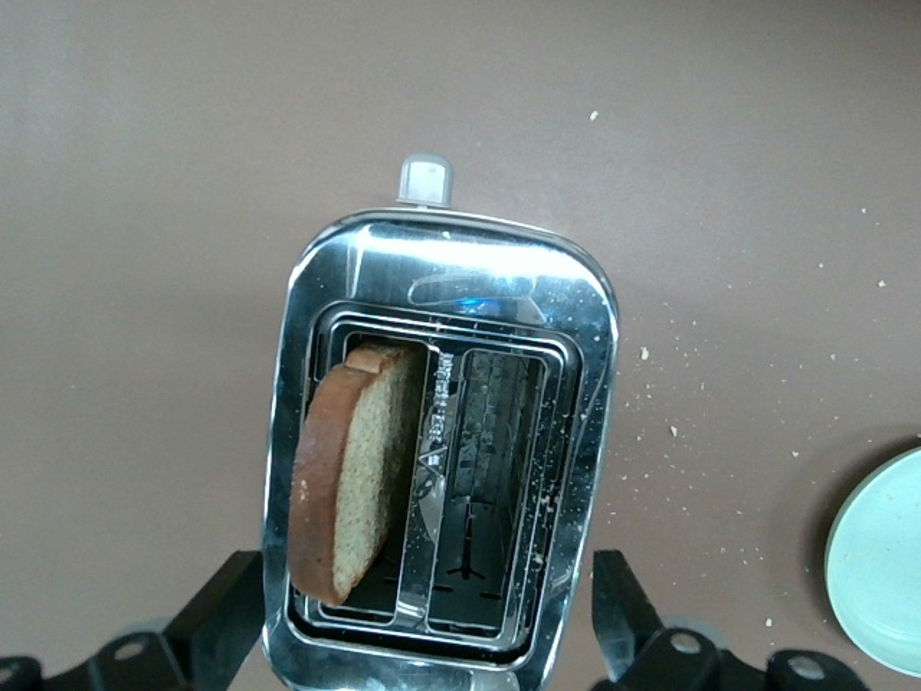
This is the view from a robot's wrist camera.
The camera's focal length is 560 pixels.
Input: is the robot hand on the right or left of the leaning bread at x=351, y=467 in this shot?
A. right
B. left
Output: A. right
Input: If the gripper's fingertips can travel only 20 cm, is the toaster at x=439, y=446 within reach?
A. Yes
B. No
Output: A. Yes
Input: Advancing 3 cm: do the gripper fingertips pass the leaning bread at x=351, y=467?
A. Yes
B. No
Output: B. No
